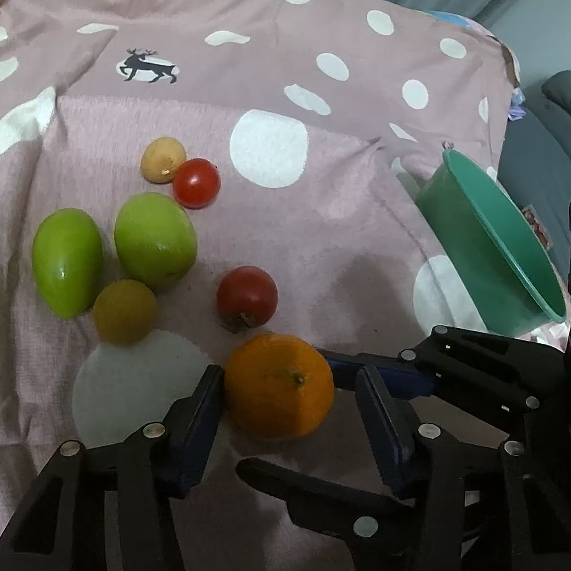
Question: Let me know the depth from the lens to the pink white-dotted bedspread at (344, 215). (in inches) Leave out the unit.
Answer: 8.8

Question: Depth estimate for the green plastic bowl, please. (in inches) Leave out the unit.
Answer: 7.0

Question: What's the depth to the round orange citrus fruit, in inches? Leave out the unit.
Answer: 3.9

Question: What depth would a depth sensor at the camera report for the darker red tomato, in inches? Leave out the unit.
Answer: 5.1

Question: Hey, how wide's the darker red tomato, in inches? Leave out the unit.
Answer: 1.1

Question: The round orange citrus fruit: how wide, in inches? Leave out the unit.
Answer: 1.6

